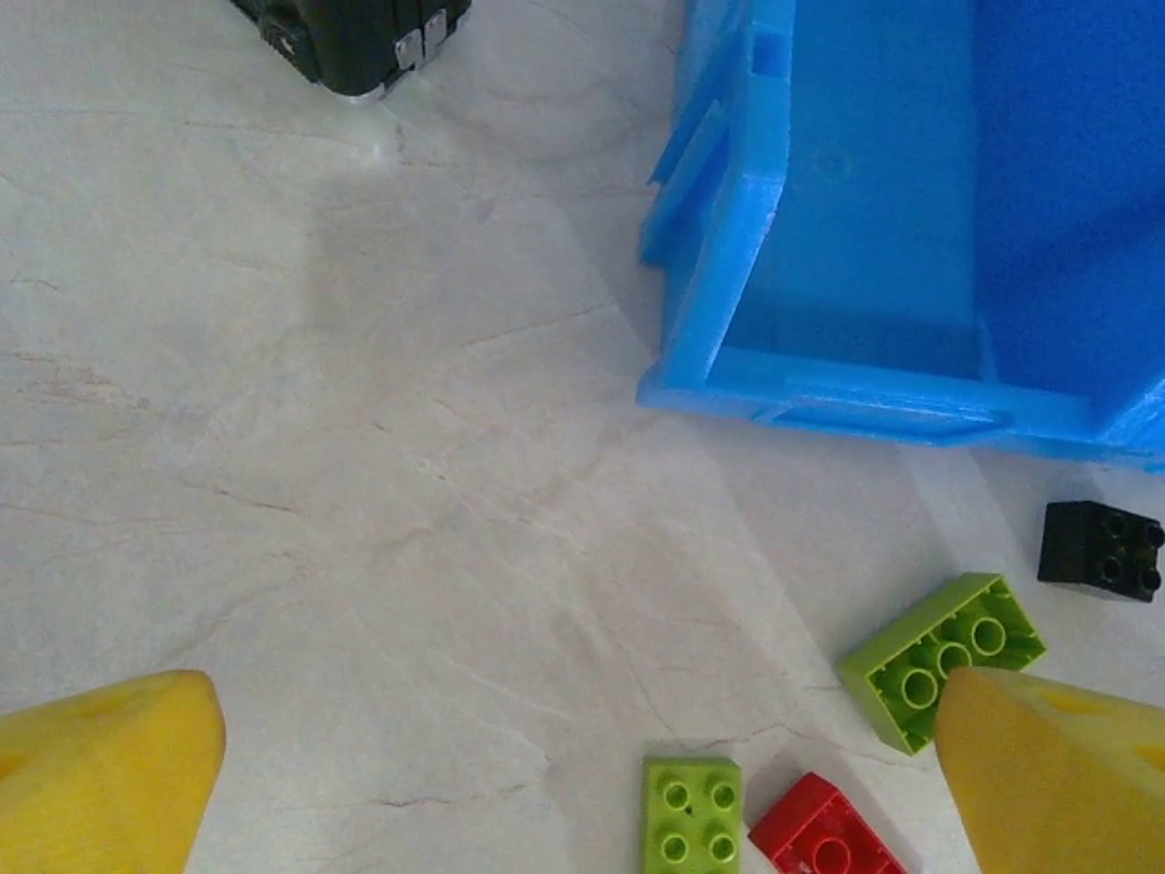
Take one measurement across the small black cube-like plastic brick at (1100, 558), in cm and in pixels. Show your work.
Actual size ≈ 2.9 cm
Edges: (1095, 586), (1111, 509)
Apparent size = √((1111 − 1095)² + (586 − 509)²) = 79 px
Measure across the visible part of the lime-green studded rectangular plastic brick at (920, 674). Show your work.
Actual size ≈ 6.7 cm
Edges: (864, 716), (1016, 604)
Apparent size = √((1016 − 864)² + (716 − 604)²) = 189 px
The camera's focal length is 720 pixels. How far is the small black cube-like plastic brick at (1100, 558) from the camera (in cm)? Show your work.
Depth = focal length × actual size / apparent size = 720 × 2.9 / 79 = 26.4 cm
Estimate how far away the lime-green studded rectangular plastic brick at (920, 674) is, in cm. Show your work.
Depth = focal length × actual size / apparent size = 720 × 6.7 / 189 = 25.5 cm
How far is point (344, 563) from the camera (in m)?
0.238
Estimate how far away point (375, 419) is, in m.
0.246
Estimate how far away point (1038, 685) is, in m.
0.082
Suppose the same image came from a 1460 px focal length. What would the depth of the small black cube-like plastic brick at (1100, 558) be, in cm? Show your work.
Depth = focal length × actual size / apparent size = 1460 × 2.9 / 79 = 53.6 cm
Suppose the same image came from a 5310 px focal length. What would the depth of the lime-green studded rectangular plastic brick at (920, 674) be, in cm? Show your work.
Depth = focal length × actual size / apparent size = 5310 × 6.7 / 189 = 188.2 cm
